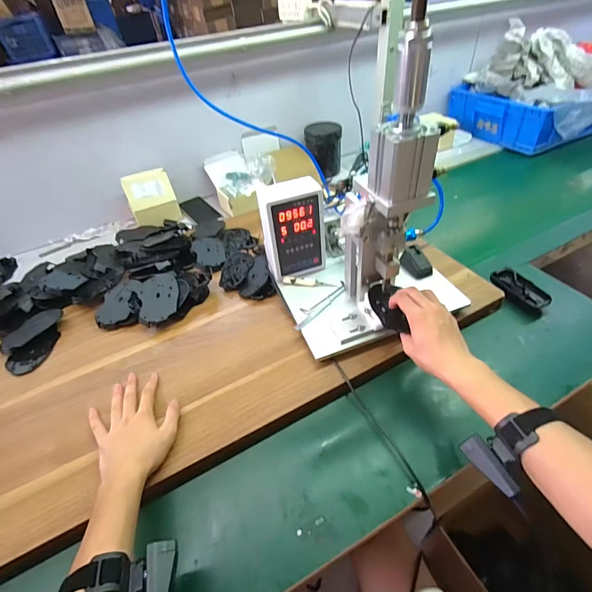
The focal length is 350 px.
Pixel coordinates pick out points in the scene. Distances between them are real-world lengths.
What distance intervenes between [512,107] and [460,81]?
10.51 inches

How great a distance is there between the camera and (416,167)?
425 millimetres

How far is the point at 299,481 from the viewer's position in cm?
48.4

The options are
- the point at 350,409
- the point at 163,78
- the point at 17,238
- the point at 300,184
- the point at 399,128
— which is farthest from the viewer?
the point at 17,238

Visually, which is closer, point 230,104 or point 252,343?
point 252,343

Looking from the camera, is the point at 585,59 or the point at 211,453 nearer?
the point at 211,453

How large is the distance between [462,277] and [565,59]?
0.903 meters

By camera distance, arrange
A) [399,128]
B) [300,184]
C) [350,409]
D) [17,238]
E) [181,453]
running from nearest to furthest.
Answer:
[399,128] < [181,453] < [350,409] < [300,184] < [17,238]

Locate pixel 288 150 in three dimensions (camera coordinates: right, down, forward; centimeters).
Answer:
(-2.5, -46.0, 111.6)

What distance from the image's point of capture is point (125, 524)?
1.292 feet

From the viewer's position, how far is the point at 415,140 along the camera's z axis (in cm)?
40.1

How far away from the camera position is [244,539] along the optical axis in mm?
445

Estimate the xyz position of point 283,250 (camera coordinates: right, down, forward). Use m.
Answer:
(-0.024, -0.086, 0.664)

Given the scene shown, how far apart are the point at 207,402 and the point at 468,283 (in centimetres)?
52.9

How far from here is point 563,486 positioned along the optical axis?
33.0cm

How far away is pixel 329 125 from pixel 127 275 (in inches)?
28.60

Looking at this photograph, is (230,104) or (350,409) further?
(230,104)

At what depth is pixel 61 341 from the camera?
0.678 metres

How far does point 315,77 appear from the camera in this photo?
1026 millimetres

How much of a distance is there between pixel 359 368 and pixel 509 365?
0.261m

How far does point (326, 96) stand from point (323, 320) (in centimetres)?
78.2

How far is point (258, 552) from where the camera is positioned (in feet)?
1.429

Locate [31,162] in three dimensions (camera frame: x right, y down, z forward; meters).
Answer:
(-1.053, -0.532, 1.404)
